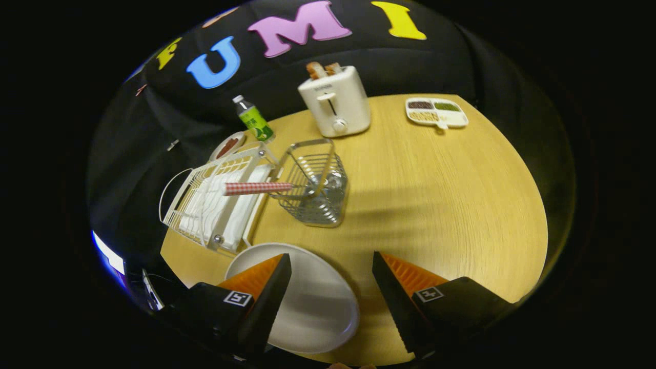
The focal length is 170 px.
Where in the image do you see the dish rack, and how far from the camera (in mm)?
[215,200], 386 mm

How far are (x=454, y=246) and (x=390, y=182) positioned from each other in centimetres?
15.3

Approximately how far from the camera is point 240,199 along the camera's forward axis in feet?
1.147

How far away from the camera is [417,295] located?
0.064m

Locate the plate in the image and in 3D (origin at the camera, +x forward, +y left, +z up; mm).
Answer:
[312,302], at (171, 25, -166)

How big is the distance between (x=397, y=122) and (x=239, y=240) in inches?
18.05

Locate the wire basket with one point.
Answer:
[315, 189]

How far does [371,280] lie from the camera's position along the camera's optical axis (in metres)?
0.176

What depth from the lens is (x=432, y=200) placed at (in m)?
0.213

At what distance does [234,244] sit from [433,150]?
0.431 m

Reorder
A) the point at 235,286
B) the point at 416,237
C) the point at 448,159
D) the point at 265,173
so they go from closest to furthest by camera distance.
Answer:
the point at 235,286 → the point at 416,237 → the point at 448,159 → the point at 265,173

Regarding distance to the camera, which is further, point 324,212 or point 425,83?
point 425,83

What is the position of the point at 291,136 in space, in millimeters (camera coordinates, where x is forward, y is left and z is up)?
(469, 121, 188)

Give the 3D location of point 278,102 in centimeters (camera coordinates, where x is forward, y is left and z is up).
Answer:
(60.1, 23.3, 44.0)

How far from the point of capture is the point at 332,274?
0.597 feet

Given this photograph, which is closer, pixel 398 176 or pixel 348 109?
pixel 398 176

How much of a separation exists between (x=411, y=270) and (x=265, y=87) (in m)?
0.789

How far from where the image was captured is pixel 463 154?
0.238m

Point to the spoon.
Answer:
(256, 188)

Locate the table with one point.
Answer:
(435,195)

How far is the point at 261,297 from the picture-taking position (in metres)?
0.073

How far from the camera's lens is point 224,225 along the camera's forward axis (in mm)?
216
